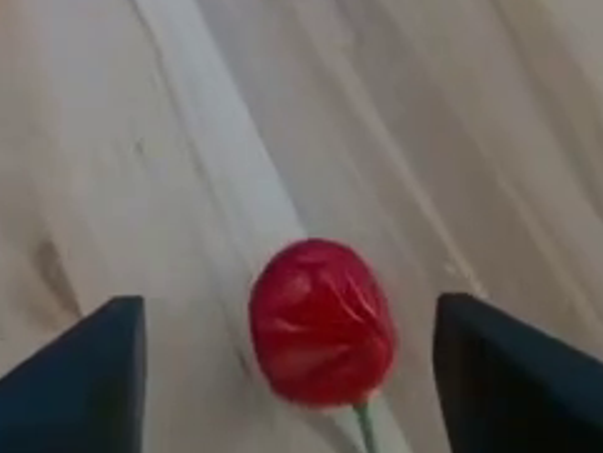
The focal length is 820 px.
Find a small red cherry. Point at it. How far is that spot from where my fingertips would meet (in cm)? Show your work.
Where the fingertips would meet: pixel (299, 331), depth ≈ 10.9 cm
Small red cherry: pixel (321, 319), depth ≈ 12.5 cm
Forward = object depth − fingertip depth = 12.5 − 10.9 = 1.6 cm
Right of the fingertips ≈ 0.5 cm
Down from the fingertips ≈ 0.1 cm
Straight-line distance = √(forward² + right² + down²) = √(1.6² + 0.5² + 0.1²) = 1.7 cm
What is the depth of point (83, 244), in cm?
15.0
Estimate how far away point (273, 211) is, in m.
0.142
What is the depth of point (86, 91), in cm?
15.4
